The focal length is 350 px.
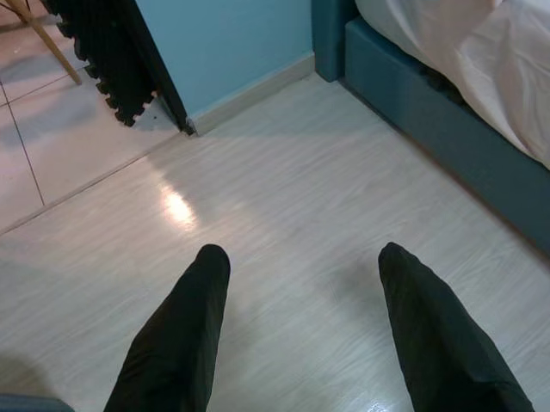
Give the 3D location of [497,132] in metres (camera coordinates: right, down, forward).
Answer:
(0.402, -0.134, 0.629)

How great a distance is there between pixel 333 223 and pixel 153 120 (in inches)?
24.04

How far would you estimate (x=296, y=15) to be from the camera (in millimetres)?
867

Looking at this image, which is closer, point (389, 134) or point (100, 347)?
point (100, 347)

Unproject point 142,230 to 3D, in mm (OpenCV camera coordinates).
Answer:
(-324, 59, 859)

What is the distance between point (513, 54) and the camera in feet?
1.66

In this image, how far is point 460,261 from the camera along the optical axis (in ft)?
2.42

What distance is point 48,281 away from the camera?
0.82m

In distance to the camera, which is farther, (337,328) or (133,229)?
(133,229)

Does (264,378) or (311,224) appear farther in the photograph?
(311,224)

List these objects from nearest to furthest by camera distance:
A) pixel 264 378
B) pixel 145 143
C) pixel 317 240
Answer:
pixel 264 378, pixel 317 240, pixel 145 143

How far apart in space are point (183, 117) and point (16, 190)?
50.6 centimetres

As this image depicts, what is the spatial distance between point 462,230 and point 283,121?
527 mm

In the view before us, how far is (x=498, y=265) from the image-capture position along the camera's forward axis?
0.72 meters

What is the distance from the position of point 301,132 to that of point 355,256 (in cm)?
37.6

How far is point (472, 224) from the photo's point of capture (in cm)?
77.9

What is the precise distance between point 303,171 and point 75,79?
0.83 meters

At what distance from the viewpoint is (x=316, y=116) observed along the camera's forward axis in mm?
972

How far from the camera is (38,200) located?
934 mm

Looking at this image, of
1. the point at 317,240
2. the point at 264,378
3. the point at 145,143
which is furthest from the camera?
the point at 145,143

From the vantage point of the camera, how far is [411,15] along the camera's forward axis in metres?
0.65

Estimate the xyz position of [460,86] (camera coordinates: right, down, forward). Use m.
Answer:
(0.338, -0.219, 0.635)

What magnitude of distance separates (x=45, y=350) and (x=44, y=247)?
0.824ft
